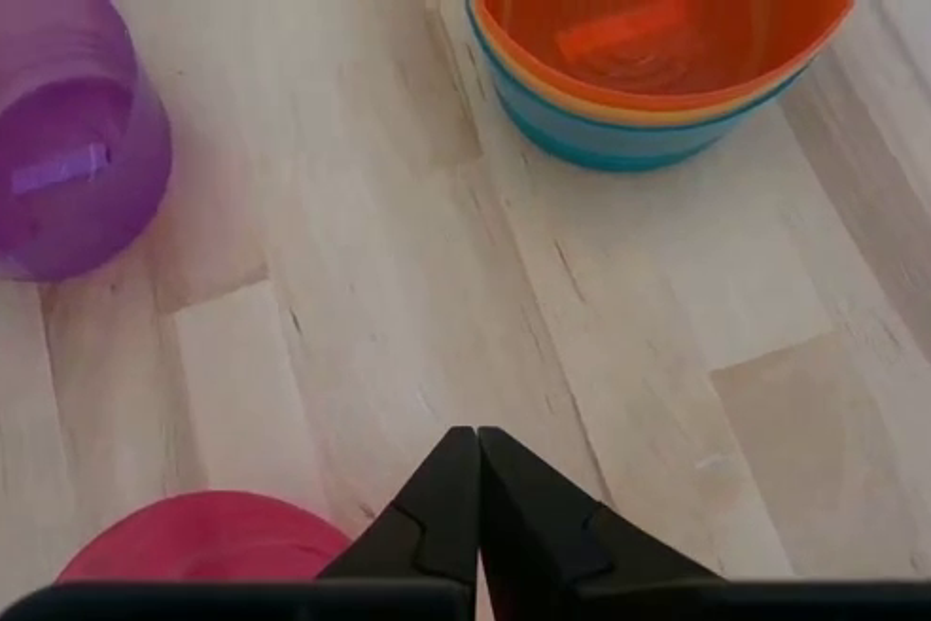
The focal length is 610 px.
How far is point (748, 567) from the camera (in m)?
0.20
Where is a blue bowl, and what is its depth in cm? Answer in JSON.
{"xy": [600, 144], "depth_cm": 20.7}
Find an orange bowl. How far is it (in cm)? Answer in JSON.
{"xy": [638, 55], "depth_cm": 22.8}
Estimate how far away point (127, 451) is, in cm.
22.5
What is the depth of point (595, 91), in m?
0.18
